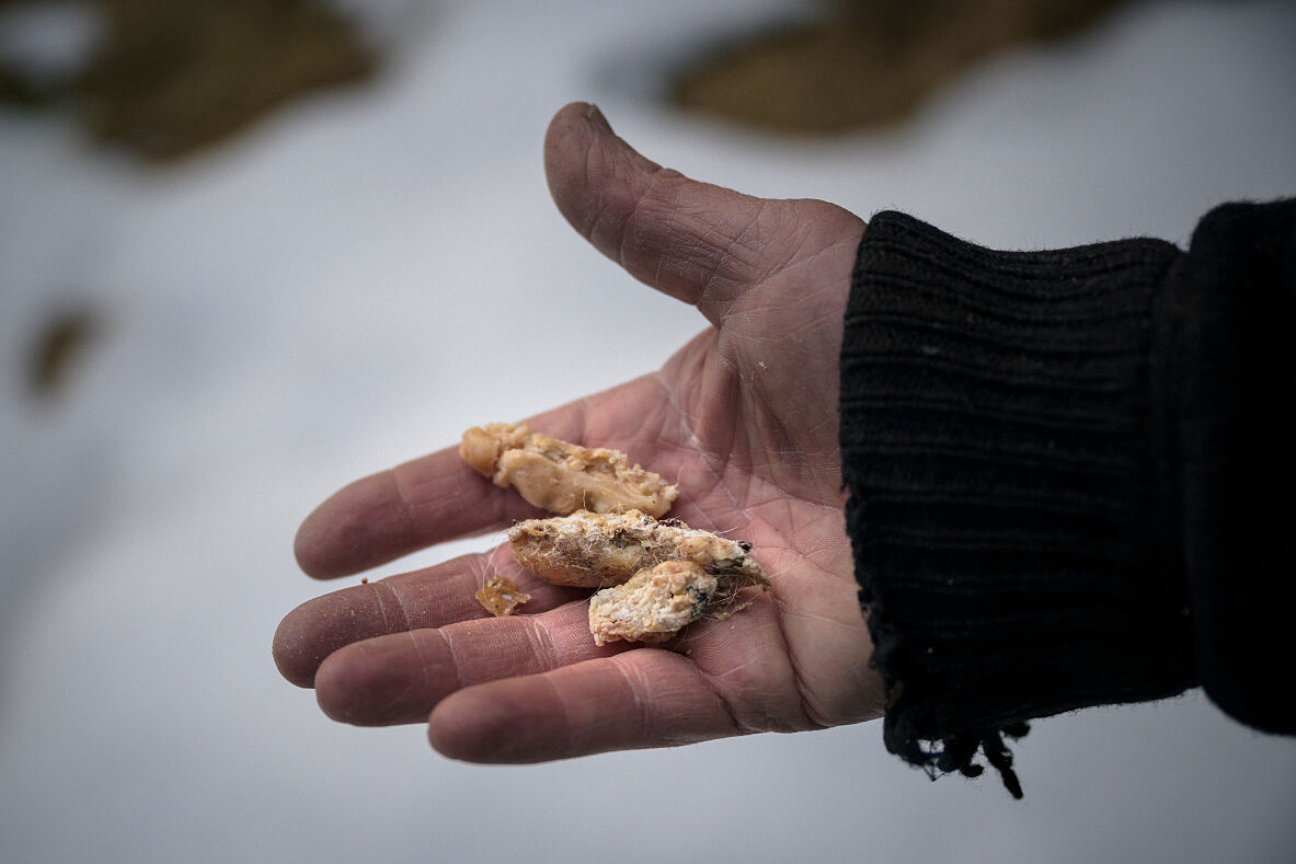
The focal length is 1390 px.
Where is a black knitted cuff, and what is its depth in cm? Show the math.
Location: (1007, 487)
Endpoints: (986, 249), (1018, 793)
Size in pixels = √((1018 − 986)² + (793 − 249)²) = 545 px
Physical size ≈ 12.5 cm
Depth = focal length × physical size / size in pixels = 1390 × 12.5 / 545 = 31.9 cm
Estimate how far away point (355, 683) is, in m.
0.317
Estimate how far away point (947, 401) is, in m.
0.321
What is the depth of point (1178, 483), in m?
0.302
